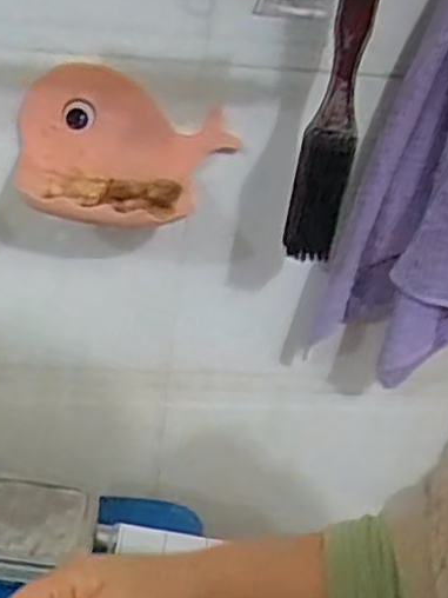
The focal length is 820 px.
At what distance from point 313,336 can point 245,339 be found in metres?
0.059

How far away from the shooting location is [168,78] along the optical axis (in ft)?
1.963

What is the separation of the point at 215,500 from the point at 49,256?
311 millimetres

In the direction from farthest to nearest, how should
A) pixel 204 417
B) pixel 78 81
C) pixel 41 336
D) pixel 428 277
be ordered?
1. pixel 204 417
2. pixel 41 336
3. pixel 428 277
4. pixel 78 81

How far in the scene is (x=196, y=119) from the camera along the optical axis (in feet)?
2.002

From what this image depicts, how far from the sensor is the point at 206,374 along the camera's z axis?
0.738 meters

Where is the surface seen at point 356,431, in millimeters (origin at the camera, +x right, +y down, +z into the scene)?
(128, 128, 788)

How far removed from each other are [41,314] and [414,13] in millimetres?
366

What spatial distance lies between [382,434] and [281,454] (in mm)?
99

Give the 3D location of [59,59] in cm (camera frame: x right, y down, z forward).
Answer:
(-11.3, -16.4, 56.6)

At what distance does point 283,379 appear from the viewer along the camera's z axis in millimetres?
748

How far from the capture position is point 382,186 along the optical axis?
622 millimetres

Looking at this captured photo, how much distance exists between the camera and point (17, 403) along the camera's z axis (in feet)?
2.394

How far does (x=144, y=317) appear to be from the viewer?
0.692 meters

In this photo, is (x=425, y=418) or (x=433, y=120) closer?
(x=433, y=120)

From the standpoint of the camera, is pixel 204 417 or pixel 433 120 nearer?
pixel 433 120

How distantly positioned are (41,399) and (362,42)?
40.2 cm

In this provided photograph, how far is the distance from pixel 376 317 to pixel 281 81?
227 mm

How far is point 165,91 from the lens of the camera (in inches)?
23.57

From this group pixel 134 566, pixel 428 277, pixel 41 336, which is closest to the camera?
pixel 134 566

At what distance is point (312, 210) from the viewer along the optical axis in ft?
2.032

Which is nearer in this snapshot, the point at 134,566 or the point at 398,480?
the point at 134,566

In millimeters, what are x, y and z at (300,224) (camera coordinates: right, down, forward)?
(57, -56, 626)
